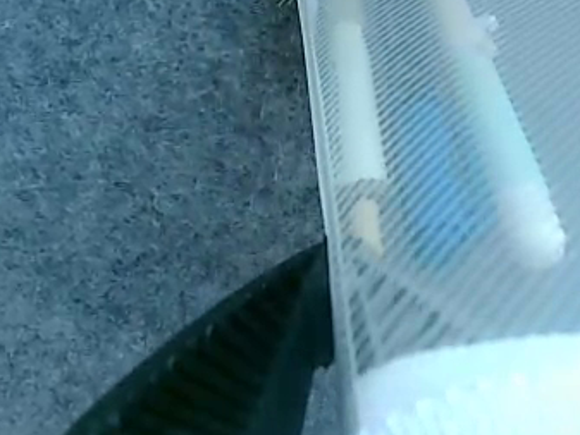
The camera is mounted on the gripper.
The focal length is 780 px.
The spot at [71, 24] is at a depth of 26.9 cm.
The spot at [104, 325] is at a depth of 28.8 cm.
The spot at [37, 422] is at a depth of 29.6 cm.
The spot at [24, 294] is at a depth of 28.8 cm.
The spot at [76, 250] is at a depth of 28.3 cm.
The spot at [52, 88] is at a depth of 27.3 cm.
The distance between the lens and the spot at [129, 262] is 28.1 cm.
